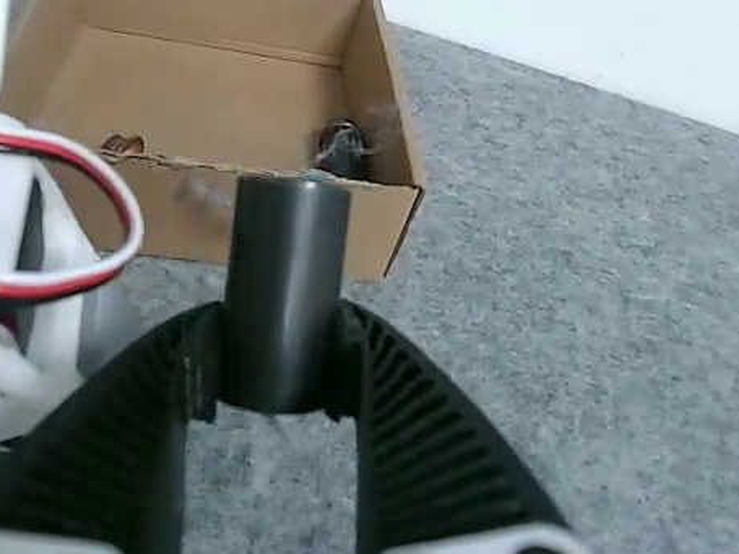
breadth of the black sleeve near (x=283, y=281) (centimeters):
2.0
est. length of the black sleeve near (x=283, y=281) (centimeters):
3.9
